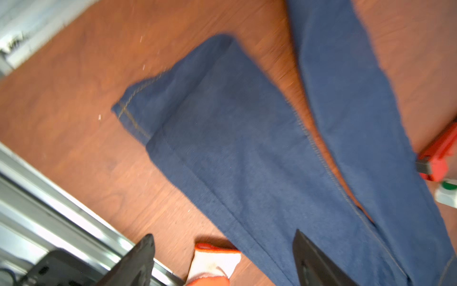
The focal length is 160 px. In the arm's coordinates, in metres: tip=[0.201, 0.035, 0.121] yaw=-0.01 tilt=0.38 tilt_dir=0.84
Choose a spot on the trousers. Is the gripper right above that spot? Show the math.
Trousers: at (219, 129)
Spot straight below the gripper: (199, 173)
Gap right in the picture ≈ 0.026 m
Gap up in the picture ≈ 0.052 m
Picture right, in the arm's axes = (cos(yaw), sin(yaw)) = (cos(-0.01), sin(-0.01)) = (1.000, -0.010)
Picture up, in the arm's axes = (-sin(yaw), cos(yaw)) = (0.010, 1.000)
Move = gap right × picture right + gap up × picture up = 0.026 × (1.000, -0.010) + 0.052 × (0.010, 1.000) = (0.027, 0.052) m
Goal = tip + move = (0.201, 0.035) + (0.027, 0.052) = (0.228, 0.087) m
Length of the move = √(0.027² + 0.052²) = 0.059 m
Lined up (within 0.02 m)? 0.059 ≥ 0.02, so no
